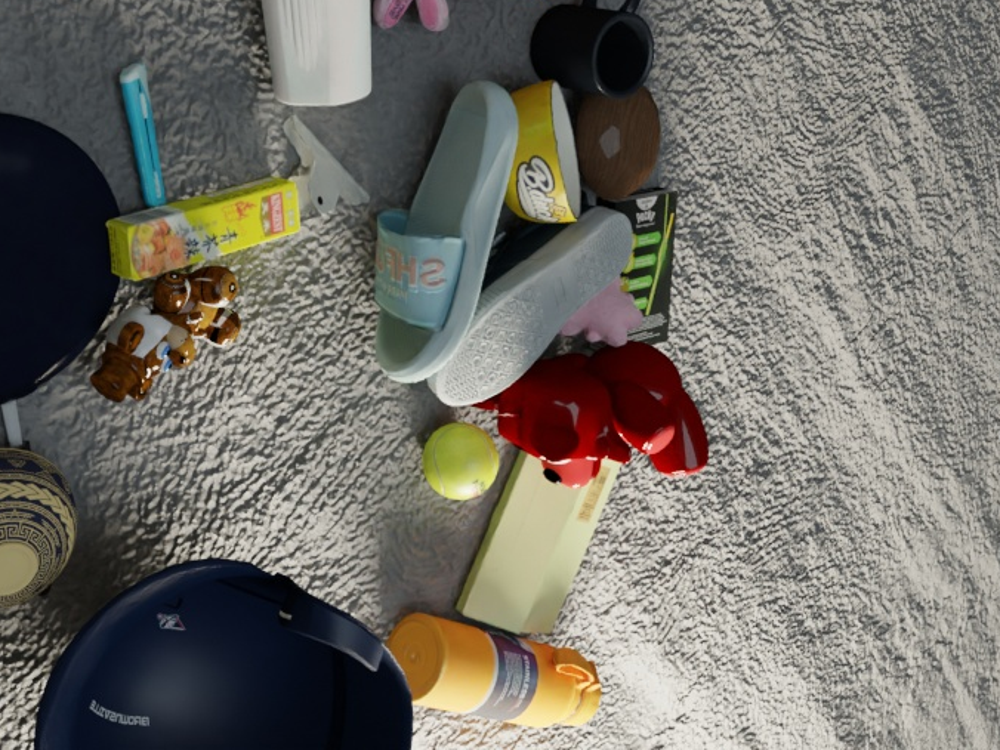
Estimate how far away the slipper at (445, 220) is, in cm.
106.3
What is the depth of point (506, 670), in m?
1.199
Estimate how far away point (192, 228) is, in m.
0.957
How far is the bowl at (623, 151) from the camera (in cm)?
120.0
